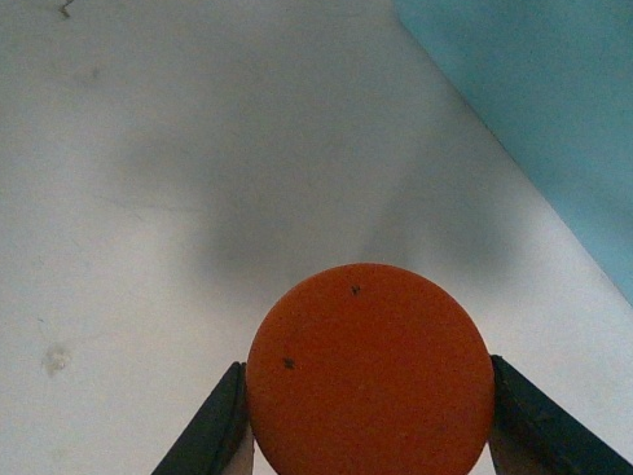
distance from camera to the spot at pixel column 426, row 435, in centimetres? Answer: 8.3 centimetres
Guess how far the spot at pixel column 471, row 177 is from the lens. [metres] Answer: 0.201 metres
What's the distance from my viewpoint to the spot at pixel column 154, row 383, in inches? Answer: 6.8 inches
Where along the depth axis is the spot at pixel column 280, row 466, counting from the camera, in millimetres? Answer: 83 millimetres
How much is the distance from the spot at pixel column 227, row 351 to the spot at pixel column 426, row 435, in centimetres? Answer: 10.7 centimetres
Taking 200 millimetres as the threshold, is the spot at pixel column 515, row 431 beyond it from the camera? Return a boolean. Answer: False
